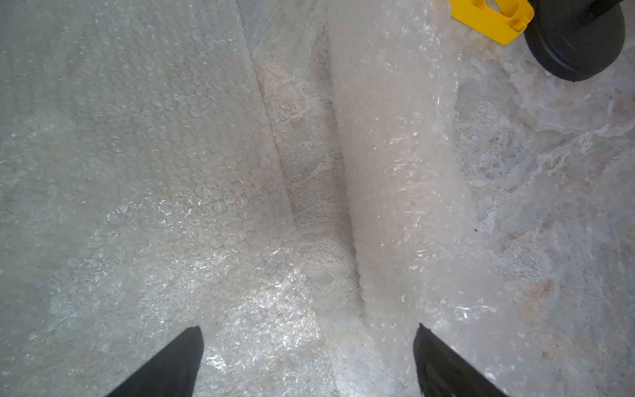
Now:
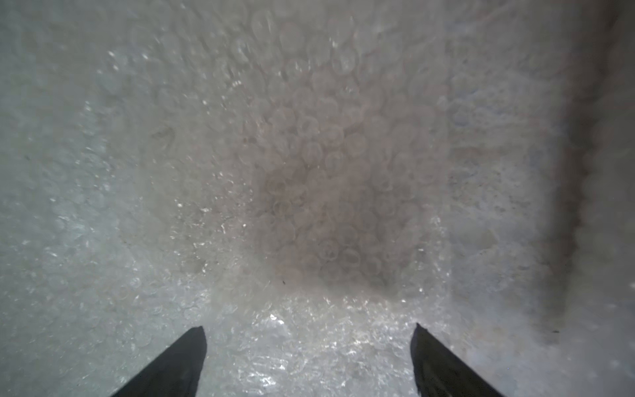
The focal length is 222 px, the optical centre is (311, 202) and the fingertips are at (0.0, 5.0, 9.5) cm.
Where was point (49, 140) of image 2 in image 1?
[61, 252]
